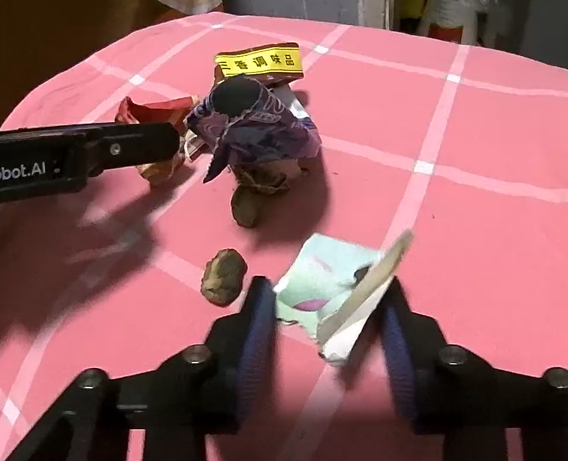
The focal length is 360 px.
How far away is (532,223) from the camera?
0.433 ft

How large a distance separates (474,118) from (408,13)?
1415 mm

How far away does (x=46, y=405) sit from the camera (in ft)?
0.359

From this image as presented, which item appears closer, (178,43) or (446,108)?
(446,108)

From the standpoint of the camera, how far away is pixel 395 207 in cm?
15.4

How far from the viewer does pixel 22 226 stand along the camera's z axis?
164mm

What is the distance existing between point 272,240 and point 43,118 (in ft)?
0.667

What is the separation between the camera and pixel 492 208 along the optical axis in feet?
0.472

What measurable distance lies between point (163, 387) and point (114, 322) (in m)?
0.069

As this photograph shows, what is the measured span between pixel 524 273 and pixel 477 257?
0.021m

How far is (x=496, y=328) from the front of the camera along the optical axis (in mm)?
109

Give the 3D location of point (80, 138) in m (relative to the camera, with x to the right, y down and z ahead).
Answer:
(-0.066, -0.027, 0.101)

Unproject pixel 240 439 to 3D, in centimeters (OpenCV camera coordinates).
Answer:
(-1.5, 6.5, 9.9)

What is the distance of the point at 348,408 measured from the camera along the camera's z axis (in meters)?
0.102

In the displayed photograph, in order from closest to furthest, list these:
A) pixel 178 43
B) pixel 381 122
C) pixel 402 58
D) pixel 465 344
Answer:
1. pixel 465 344
2. pixel 381 122
3. pixel 402 58
4. pixel 178 43

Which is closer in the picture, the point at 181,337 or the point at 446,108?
the point at 181,337

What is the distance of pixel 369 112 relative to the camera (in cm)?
20.4

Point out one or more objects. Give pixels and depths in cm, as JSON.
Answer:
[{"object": "pale green wrapper", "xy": [335, 283], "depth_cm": 12.4}]
